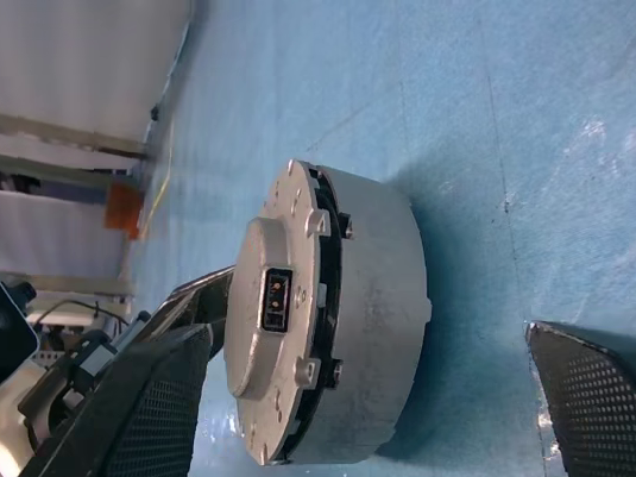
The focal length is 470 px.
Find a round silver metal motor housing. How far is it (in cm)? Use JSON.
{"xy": [328, 312], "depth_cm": 11.7}
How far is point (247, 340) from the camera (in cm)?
13.3
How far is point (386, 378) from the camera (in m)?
0.122
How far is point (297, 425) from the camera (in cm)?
12.2
